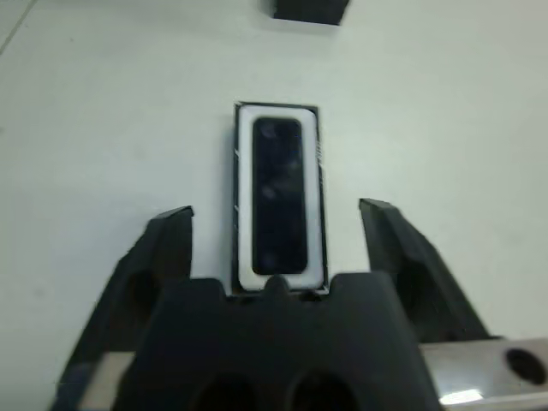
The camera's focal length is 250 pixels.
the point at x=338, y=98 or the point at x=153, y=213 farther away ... the point at x=338, y=98
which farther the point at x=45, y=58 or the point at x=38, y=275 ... the point at x=45, y=58
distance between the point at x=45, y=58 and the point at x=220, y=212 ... 0.15 meters
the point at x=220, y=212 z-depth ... 0.15 meters
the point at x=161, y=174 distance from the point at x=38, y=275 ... 0.08 meters
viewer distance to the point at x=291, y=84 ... 0.18 meters
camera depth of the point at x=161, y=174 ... 0.15 meters
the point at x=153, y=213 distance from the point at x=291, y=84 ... 0.13 meters
